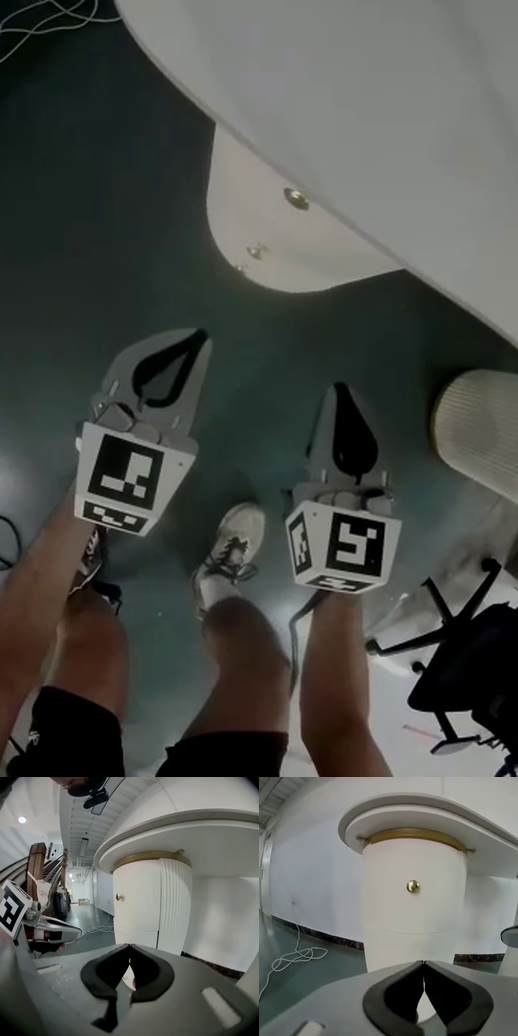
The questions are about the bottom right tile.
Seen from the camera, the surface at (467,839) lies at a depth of 7.8 in.
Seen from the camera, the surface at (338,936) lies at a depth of 43.1 in.
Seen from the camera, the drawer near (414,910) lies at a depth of 9.5 in.
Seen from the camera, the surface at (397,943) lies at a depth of 10.5 in.
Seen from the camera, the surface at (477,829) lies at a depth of 5.9 in.
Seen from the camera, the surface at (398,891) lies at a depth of 9.6 in.
